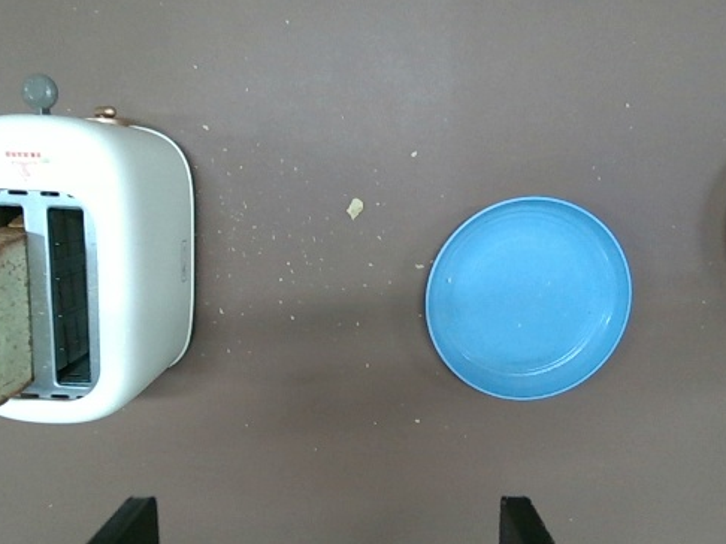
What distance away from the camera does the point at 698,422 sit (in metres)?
0.597

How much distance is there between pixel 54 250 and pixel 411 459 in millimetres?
393

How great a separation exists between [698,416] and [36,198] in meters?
0.642

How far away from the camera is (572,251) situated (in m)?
0.560

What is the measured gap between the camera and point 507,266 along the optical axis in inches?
22.22

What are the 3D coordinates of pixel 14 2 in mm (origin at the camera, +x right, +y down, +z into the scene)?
(-314, -243, 528)

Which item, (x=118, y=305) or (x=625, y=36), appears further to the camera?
(x=625, y=36)

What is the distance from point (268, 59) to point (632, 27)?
1.105 feet

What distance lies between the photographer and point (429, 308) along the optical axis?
1.818 ft

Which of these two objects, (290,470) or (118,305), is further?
(290,470)

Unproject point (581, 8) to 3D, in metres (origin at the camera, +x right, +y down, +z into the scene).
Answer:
(0.200, -0.241, 0.532)

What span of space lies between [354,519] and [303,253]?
0.292 metres

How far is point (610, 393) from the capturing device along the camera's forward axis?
591 mm

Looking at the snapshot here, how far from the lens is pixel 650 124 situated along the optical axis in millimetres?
549

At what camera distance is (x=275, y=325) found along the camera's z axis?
1.893 feet

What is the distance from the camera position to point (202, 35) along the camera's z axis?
0.533m

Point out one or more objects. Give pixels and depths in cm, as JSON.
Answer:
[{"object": "toaster", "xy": [141, 269], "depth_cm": 42.5}]

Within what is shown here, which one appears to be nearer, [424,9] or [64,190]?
[64,190]
